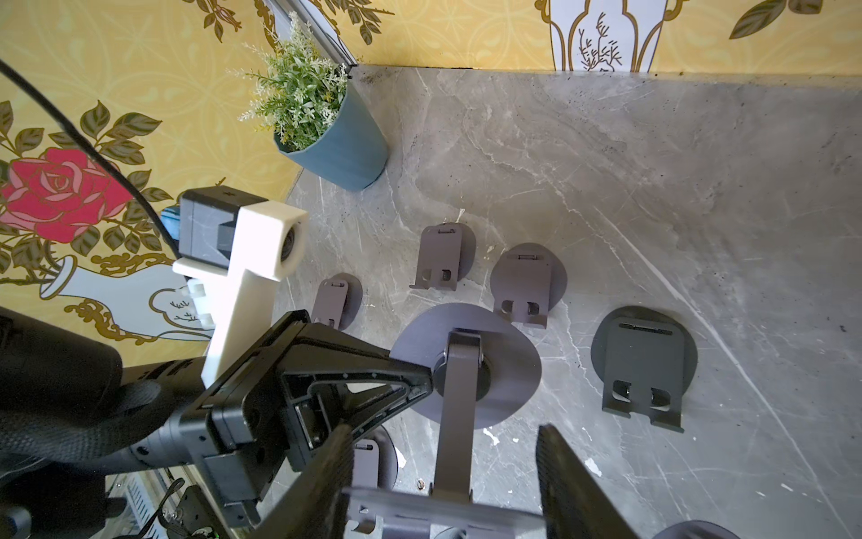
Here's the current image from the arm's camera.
If the gripper moves 40 millimetres in the direction it points, is it still short of the round disc @ <435, 326>, or not? Answer in JSON.
Answer:
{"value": true}
